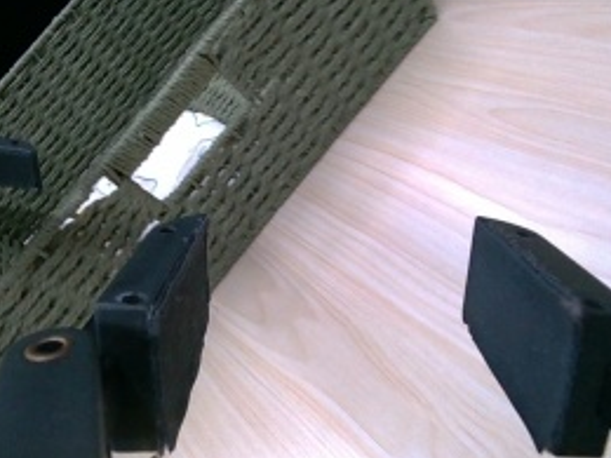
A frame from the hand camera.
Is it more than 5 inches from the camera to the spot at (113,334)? no
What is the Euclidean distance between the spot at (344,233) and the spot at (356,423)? 4.5 inches
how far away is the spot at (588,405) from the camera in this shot 2.8 inches
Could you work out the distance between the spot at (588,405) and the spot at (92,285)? 11.0 inches
